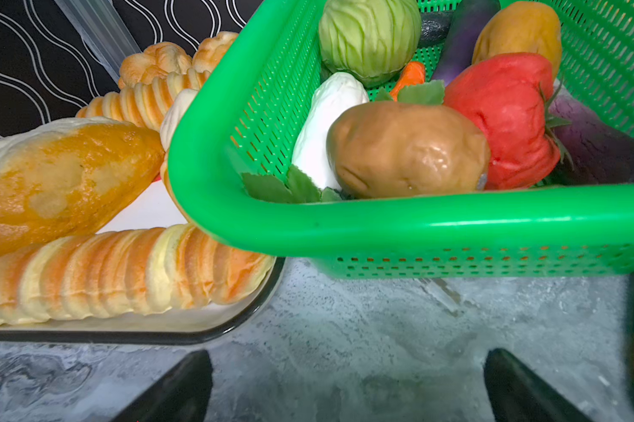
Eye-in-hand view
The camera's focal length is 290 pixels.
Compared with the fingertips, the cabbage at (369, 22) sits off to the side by 2 cm right.
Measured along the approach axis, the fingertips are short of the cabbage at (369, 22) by 21 cm.
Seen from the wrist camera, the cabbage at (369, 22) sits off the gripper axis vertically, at 11 cm up.
